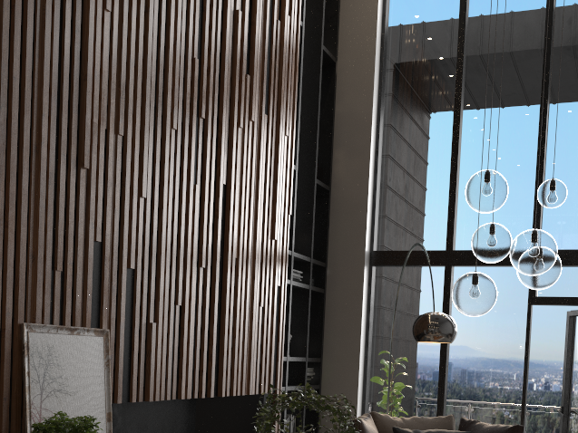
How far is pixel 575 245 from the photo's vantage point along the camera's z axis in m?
7.99

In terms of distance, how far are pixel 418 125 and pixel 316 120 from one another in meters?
1.16

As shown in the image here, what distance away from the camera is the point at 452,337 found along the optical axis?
557 cm

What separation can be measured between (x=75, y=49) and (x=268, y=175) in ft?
8.38

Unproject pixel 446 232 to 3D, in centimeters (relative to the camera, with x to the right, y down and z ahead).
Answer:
(164, 17, 841)

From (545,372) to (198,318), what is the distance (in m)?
20.8

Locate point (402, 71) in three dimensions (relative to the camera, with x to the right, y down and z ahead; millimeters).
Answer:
(1214, -1513, 9036)

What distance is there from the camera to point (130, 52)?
510cm

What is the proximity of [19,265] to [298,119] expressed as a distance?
4.36 metres

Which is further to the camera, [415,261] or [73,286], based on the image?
[415,261]

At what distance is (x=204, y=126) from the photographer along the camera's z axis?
5960mm

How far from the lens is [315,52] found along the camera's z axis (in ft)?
28.3

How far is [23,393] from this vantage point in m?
4.03

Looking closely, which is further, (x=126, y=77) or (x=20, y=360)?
(x=126, y=77)

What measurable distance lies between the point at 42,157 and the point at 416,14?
227 inches

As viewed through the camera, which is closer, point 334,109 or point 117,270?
point 117,270

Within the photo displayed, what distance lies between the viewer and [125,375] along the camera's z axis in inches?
192

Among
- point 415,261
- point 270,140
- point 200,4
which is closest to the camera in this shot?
point 200,4

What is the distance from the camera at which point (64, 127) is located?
4.48m

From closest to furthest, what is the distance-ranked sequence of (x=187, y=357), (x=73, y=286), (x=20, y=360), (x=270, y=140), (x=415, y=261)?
1. (x=20, y=360)
2. (x=73, y=286)
3. (x=187, y=357)
4. (x=270, y=140)
5. (x=415, y=261)

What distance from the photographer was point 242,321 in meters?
6.37

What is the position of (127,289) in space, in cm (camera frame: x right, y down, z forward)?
(-100, 45, 496)

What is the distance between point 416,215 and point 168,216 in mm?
3925
